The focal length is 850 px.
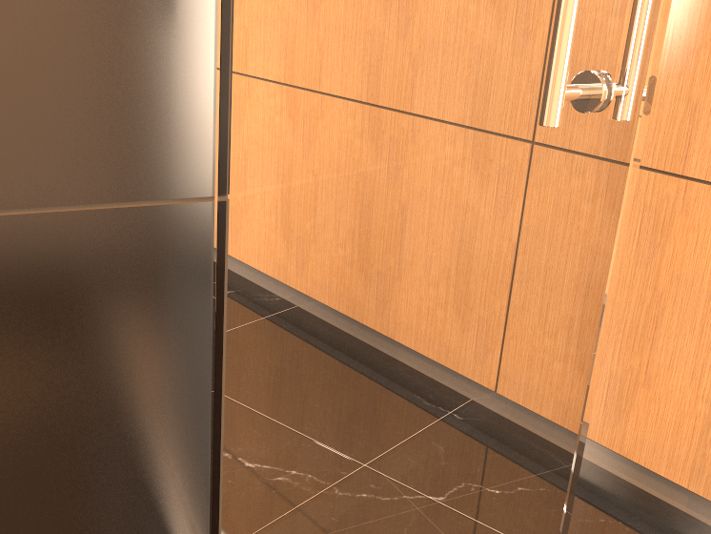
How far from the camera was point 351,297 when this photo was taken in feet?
4.48

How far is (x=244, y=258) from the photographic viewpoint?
1.59m

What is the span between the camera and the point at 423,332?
125cm

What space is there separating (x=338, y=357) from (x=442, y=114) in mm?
467

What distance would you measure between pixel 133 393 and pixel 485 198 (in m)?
0.91

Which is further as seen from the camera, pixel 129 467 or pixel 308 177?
pixel 129 467

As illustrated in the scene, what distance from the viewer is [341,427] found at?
1.44 m

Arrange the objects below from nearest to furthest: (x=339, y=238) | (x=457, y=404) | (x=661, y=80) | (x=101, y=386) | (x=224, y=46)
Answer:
(x=457, y=404) < (x=339, y=238) < (x=224, y=46) < (x=101, y=386) < (x=661, y=80)

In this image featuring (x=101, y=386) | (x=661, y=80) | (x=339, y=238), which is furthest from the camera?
(x=661, y=80)

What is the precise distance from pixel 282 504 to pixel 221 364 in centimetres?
31

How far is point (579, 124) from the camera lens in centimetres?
99

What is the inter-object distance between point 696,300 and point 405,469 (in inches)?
48.3

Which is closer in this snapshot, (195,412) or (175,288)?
(175,288)

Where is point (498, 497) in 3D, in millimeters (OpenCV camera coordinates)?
(202, 324, 1182)

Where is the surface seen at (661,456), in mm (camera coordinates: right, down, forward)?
(858, 530, 2362)

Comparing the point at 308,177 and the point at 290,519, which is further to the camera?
the point at 290,519

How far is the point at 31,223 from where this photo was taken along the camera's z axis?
149 centimetres

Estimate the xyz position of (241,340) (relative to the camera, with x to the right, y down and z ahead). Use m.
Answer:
(-0.22, 0.14, 1.65)

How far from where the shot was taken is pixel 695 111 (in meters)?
2.14

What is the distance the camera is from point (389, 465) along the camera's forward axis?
4.45 ft

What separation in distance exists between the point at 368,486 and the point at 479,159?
60 centimetres

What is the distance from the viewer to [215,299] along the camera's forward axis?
66.8 inches

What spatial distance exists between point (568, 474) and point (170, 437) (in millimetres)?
958
